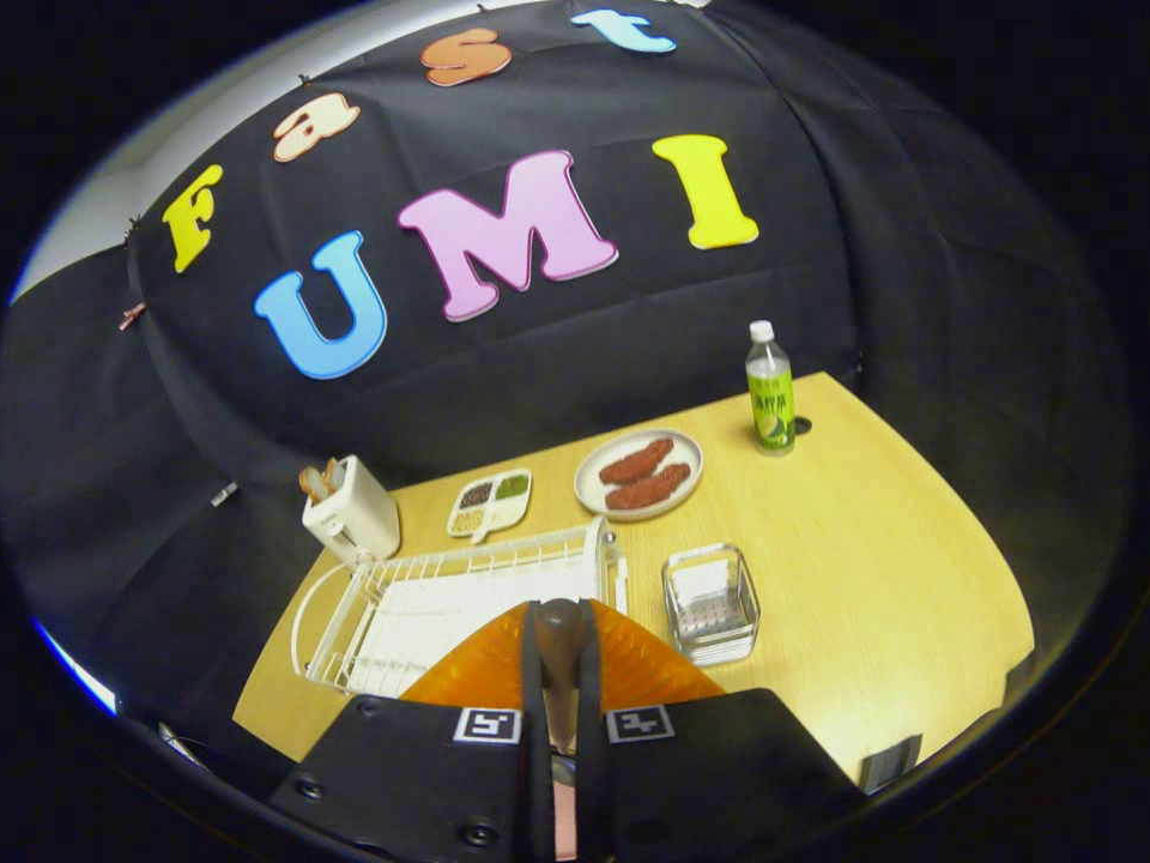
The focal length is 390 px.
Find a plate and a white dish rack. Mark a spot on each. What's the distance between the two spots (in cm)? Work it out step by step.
Plate: pixel (625, 445), depth ~ 64.7 cm
White dish rack: pixel (417, 603), depth ~ 50.2 cm
Gap in the image plane ~ 41.2 cm
Depth gap = 64.7 - 50.2 = 14.5 cm
Distance = sqrt(gap in the image plane**2 + depth gap**2) = sqrt(41.2**2 + 14.5**2) = 43.7 cm
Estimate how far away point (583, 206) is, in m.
0.59
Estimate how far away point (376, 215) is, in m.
0.57
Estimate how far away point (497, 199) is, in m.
0.57
